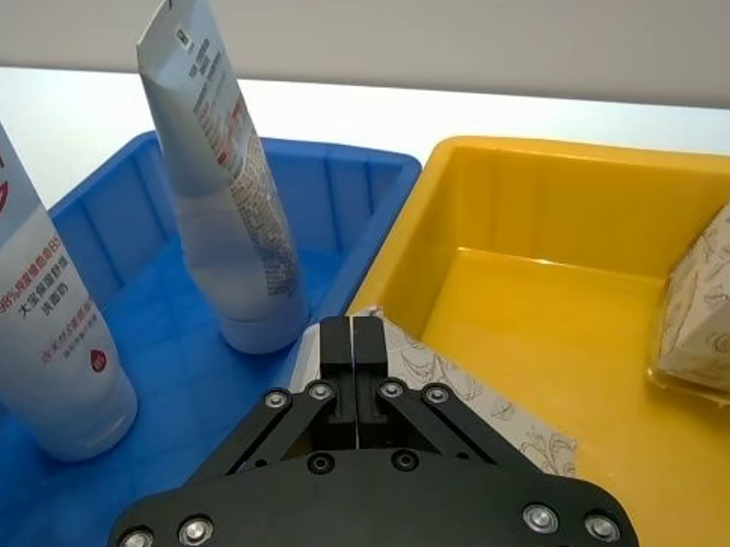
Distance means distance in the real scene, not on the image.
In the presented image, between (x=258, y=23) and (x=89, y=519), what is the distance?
43.7 cm

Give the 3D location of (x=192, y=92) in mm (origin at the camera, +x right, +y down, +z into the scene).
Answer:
(-59, -62, 199)

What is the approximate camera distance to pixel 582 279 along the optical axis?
12.61 inches

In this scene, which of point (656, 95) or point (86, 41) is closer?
point (656, 95)

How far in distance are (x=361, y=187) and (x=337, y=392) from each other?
0.588 feet

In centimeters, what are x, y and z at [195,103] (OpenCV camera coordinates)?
(-5.9, -5.9, 20.2)

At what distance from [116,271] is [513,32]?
1.118 ft

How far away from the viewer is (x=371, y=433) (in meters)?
0.15

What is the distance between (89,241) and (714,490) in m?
0.32

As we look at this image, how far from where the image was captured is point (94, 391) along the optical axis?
248 millimetres

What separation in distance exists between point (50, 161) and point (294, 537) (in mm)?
486

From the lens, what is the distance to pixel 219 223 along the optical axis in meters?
0.24

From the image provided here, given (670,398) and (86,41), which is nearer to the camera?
(670,398)

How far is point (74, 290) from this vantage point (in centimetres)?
23.6

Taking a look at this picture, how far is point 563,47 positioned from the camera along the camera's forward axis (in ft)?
1.49

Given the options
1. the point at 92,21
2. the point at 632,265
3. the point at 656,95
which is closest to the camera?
the point at 632,265

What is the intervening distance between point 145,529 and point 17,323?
13.8cm

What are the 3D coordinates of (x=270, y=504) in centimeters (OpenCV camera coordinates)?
(-1.7, 4.3, 10.8)

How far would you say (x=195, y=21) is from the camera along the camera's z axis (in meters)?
0.19

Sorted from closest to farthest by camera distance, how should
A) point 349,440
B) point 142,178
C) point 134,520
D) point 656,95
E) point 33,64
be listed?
point 134,520
point 349,440
point 142,178
point 656,95
point 33,64

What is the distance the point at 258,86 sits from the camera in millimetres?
540

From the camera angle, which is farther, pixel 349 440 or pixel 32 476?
pixel 32 476

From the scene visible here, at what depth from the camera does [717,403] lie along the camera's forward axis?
10.37 inches
